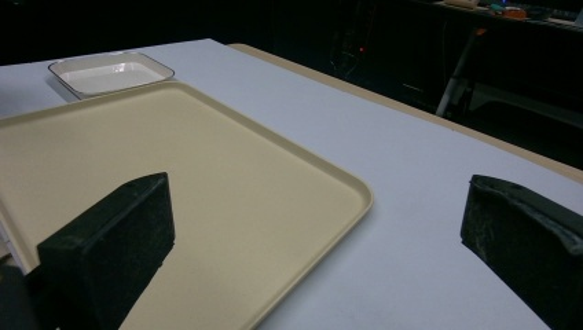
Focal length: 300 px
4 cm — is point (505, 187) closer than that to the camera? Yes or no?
No
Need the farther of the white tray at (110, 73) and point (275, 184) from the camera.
The white tray at (110, 73)
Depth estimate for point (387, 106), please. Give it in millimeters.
Around 535 mm
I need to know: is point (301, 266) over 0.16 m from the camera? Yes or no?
Yes
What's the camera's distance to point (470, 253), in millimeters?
Around 269 mm
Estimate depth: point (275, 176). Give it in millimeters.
Around 328 mm
